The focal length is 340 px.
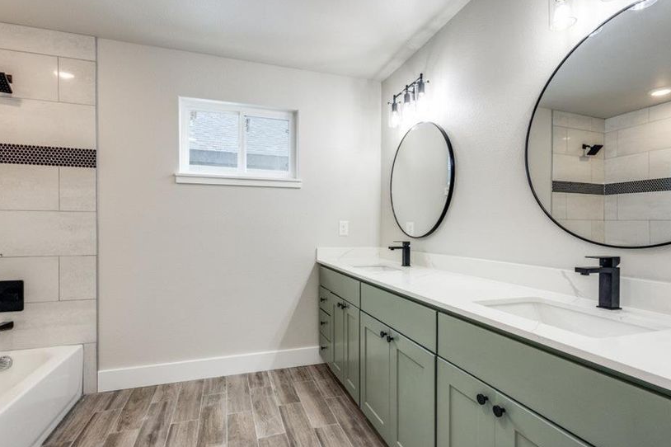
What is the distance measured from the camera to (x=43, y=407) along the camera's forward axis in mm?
1781

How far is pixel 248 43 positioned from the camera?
7.76 feet

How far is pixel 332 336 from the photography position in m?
2.42

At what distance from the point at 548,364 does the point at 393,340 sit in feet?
2.57

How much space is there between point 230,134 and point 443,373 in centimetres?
228

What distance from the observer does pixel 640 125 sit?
1.10m

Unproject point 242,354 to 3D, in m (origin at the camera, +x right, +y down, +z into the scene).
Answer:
(-0.71, 1.01, 2.60)

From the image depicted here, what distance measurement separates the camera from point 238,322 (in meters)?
2.60

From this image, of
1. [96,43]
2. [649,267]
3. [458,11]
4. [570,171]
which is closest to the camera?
[649,267]

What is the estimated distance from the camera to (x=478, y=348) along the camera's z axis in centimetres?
104

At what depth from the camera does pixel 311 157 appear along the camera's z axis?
2.76 meters

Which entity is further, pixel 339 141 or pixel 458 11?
pixel 339 141

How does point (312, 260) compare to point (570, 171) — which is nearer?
point (570, 171)

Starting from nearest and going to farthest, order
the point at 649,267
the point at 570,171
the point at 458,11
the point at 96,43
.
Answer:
the point at 649,267 < the point at 570,171 < the point at 458,11 < the point at 96,43

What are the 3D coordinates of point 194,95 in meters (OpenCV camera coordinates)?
(-1.03, -0.94, 2.51)

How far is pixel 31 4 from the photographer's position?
6.51 ft

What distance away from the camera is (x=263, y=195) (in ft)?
8.69

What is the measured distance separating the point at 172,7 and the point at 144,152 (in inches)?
37.4

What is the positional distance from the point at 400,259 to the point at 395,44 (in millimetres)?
1535

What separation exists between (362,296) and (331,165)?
1.31 metres

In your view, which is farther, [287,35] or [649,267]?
[287,35]

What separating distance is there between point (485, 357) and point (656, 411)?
43cm

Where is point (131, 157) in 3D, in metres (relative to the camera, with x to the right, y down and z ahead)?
(-1.43, -0.46, 2.39)
